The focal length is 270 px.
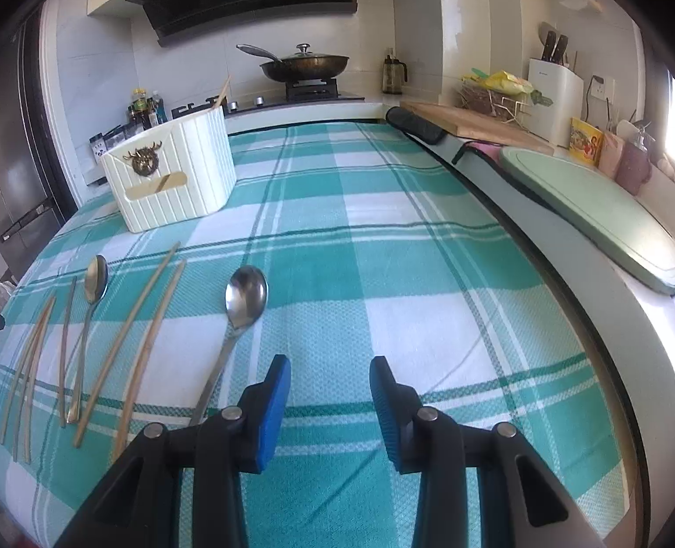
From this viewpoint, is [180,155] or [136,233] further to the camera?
[136,233]

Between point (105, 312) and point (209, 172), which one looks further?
point (209, 172)

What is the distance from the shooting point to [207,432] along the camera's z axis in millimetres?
59

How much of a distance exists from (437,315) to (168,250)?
0.908ft

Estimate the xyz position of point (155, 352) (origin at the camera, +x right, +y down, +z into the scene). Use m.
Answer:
(-0.136, 0.057, 0.161)

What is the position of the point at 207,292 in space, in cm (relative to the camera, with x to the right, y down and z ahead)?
(-10.8, 1.5, 20.6)

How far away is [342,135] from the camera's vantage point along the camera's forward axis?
1.824ft

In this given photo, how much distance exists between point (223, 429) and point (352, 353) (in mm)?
109

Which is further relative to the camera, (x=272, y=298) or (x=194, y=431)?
(x=272, y=298)

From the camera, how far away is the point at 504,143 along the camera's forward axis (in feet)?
1.058

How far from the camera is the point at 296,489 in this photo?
101 mm

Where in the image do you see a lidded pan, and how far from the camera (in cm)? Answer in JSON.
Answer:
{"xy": [305, 65], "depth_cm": 68.2}

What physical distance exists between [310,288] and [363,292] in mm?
40

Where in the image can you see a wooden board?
(465, 117)

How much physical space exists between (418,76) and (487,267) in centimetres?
99.2

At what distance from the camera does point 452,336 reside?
0.165 meters

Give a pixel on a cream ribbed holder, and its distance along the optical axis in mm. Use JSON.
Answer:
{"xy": [171, 172], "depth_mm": 256}

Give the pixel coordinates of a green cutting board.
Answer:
(596, 216)

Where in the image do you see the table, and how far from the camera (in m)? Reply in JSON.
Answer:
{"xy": [377, 251], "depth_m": 0.235}

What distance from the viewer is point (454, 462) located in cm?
5.1

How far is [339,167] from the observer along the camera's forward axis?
1.281 ft

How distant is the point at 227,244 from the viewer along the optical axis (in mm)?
255
